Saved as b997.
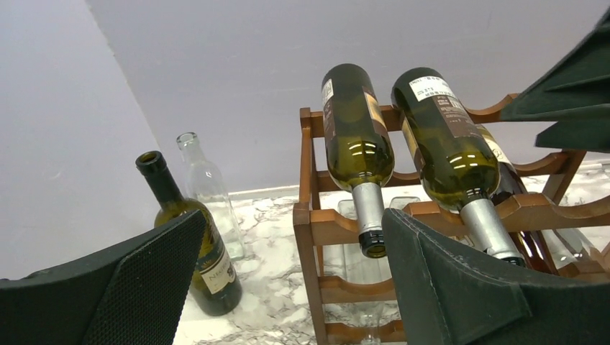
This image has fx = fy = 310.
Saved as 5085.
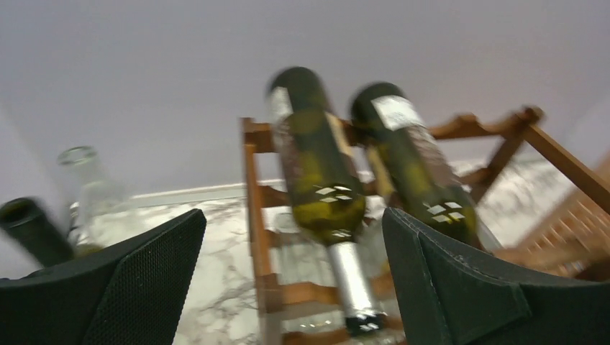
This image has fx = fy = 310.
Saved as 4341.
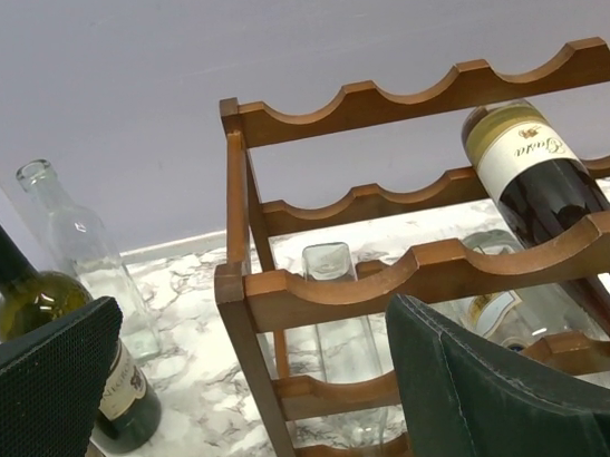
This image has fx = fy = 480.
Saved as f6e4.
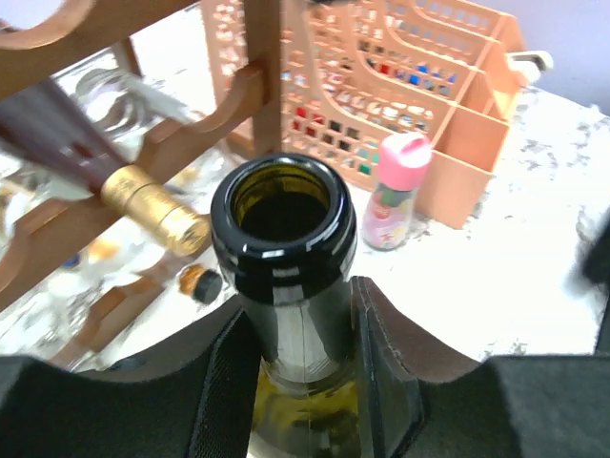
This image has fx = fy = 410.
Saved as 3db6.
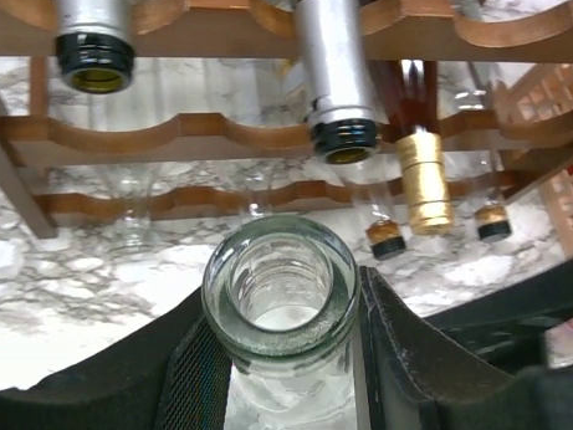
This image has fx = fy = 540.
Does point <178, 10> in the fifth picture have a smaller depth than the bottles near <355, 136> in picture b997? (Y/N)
Y
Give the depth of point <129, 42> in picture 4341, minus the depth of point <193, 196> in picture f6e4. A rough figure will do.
85 millimetres
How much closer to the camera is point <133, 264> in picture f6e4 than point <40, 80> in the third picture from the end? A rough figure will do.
153 millimetres
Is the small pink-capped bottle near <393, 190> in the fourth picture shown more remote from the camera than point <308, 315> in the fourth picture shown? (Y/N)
Y
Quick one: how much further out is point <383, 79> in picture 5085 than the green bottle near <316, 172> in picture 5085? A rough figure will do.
284 millimetres
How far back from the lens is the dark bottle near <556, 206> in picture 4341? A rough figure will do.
395 millimetres
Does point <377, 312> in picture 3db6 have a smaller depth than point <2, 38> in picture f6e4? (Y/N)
Y
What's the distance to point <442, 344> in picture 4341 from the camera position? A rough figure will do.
106 millimetres
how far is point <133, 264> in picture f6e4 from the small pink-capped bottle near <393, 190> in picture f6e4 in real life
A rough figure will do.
242 millimetres
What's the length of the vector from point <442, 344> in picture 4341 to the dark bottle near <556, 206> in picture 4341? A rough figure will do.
338 millimetres
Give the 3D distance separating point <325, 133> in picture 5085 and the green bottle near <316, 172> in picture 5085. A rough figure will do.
47 millimetres
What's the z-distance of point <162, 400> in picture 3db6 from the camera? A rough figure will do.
76 millimetres
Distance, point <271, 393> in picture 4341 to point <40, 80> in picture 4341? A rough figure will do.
452 millimetres
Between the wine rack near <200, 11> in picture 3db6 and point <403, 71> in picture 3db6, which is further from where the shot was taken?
Point <403, 71> in picture 3db6
